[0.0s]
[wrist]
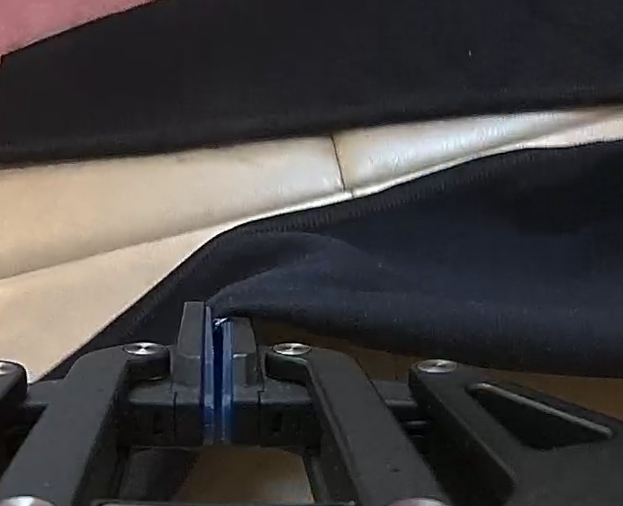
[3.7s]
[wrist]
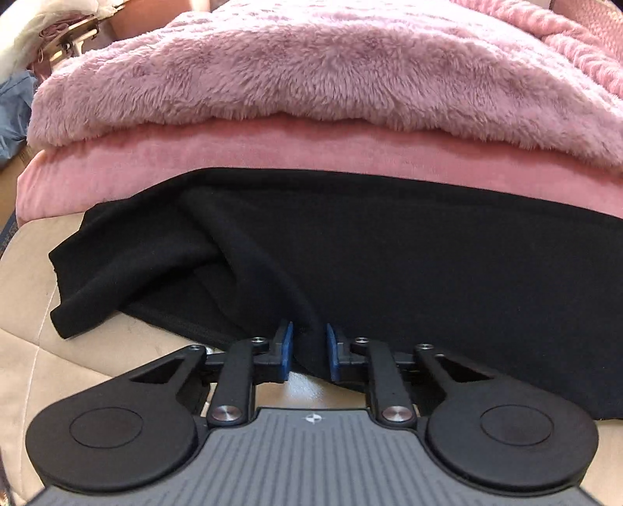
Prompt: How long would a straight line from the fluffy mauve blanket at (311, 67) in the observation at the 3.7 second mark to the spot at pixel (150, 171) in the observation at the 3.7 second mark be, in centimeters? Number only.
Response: 21

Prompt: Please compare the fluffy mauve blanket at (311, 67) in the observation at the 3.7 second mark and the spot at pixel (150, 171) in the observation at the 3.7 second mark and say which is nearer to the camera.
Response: fluffy mauve blanket at (311, 67) in the observation at the 3.7 second mark

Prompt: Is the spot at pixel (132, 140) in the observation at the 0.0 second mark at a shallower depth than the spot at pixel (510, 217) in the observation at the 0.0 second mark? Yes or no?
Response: no

